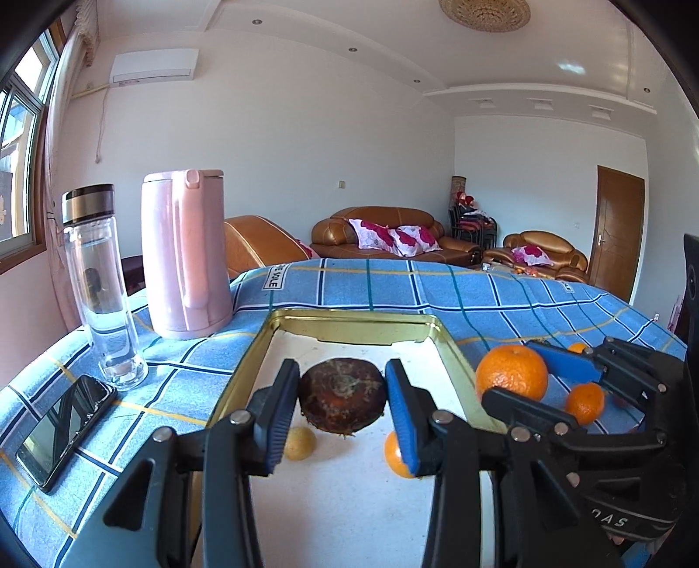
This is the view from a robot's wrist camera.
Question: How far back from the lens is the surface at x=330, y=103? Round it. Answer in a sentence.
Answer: The surface at x=330, y=103 appears at a camera distance of 2.4 m.

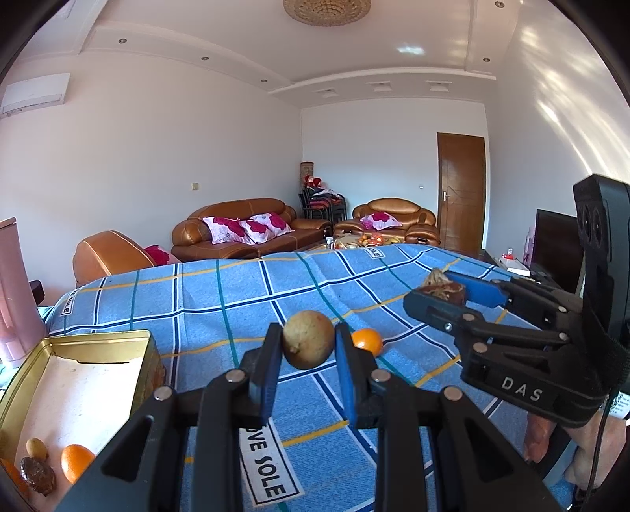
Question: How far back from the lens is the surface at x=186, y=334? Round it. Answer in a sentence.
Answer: The surface at x=186, y=334 appears at a camera distance of 0.3 m.

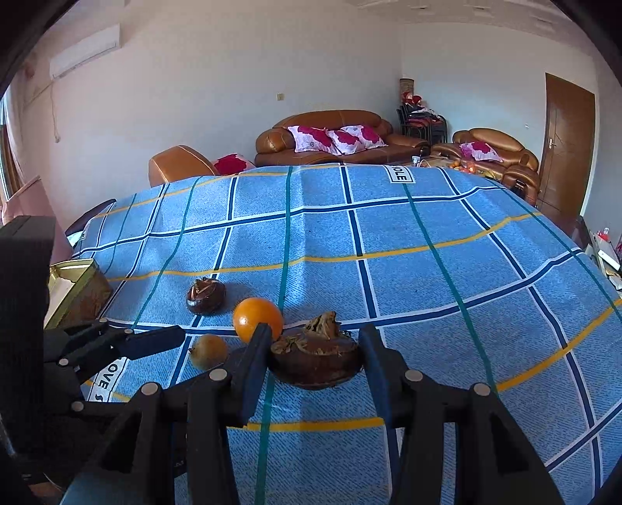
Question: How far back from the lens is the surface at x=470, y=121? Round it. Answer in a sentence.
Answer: The surface at x=470, y=121 appears at a camera distance of 2.6 m.

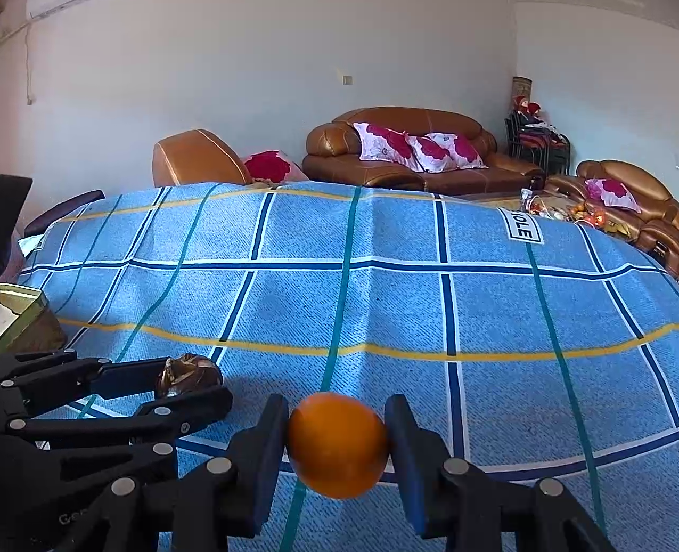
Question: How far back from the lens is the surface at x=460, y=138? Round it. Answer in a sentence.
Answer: The surface at x=460, y=138 appears at a camera distance of 2.6 m.

